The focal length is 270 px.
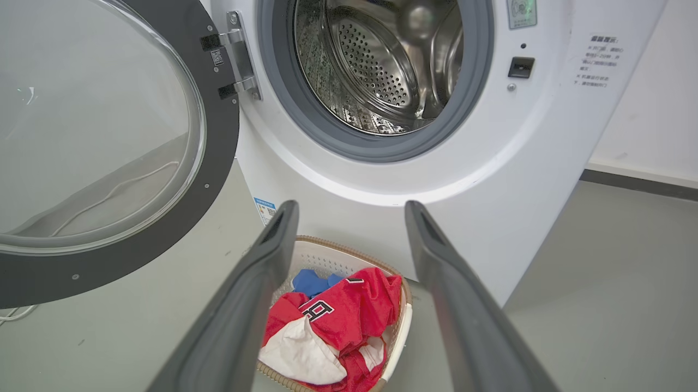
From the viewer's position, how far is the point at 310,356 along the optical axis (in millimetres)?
436

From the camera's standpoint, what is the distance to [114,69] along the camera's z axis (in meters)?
0.347

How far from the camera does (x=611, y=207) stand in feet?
2.486

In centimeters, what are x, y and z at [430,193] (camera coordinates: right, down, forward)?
(14.0, 0.1, 44.5)

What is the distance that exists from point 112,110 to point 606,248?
1055 millimetres

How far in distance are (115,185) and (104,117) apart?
0.100 m

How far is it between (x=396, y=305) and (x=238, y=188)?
0.734m

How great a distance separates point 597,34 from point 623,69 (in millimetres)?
43

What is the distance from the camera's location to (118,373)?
0.524 meters

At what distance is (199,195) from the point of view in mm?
475

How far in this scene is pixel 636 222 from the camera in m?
0.706

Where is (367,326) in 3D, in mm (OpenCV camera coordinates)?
(38, 231, 461)

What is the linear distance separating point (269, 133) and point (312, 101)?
107 millimetres

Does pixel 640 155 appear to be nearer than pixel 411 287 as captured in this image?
No

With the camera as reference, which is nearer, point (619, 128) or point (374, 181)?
point (374, 181)

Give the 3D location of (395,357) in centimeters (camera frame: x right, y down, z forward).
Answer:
(6.9, 22.8, 36.7)

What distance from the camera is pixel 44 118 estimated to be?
316 mm

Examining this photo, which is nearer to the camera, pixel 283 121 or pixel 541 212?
pixel 541 212

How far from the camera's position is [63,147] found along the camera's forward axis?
1.110 ft

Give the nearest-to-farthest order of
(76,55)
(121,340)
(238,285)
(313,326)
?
(238,285), (76,55), (313,326), (121,340)

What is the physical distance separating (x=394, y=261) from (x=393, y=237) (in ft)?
0.252

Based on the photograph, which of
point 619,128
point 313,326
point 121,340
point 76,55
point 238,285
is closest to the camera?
point 238,285

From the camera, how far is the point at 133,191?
0.409 m
